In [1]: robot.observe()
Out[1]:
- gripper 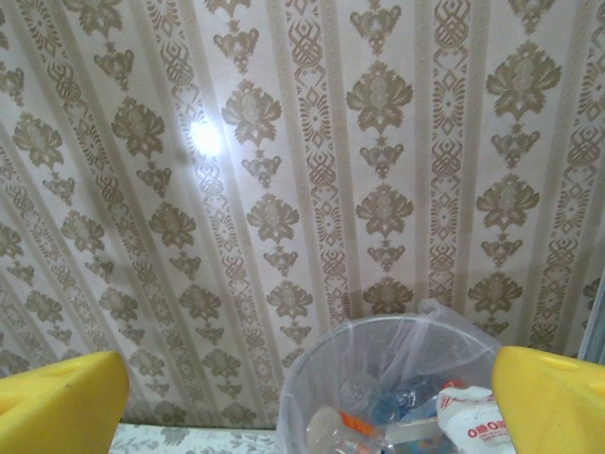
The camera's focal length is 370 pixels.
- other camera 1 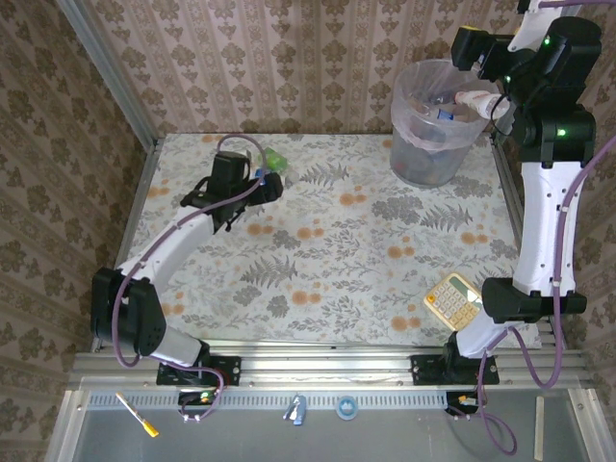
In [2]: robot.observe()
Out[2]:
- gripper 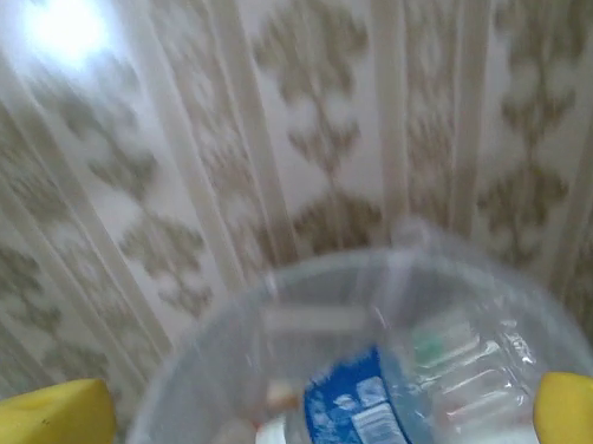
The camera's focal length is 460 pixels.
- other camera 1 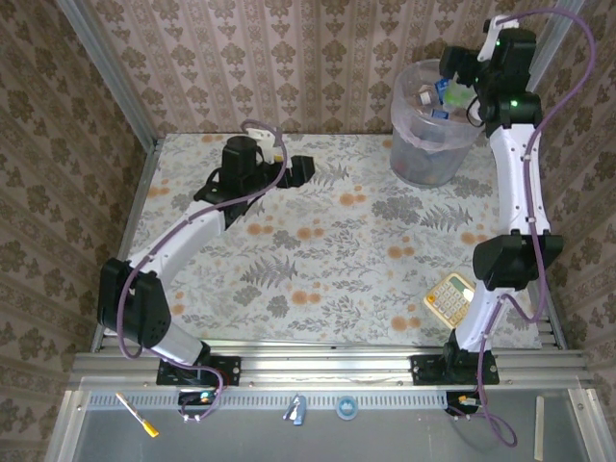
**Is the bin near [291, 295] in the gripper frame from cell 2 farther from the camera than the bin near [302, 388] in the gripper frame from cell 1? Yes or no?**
No.

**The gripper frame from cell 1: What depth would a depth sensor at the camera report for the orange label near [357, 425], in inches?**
17.2 in.

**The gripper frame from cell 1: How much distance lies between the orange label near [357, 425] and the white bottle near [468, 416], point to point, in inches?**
5.3 in.

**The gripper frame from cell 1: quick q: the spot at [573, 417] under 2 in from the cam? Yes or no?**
No.

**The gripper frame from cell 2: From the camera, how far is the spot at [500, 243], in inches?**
14.6 in.

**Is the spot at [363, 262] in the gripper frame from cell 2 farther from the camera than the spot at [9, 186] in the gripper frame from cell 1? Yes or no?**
No.

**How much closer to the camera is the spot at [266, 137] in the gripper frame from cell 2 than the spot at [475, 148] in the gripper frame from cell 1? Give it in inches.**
3.6 in.

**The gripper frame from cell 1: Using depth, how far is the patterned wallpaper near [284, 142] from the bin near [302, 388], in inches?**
11.4 in.

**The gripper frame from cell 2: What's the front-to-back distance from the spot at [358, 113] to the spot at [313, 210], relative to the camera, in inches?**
2.0 in.

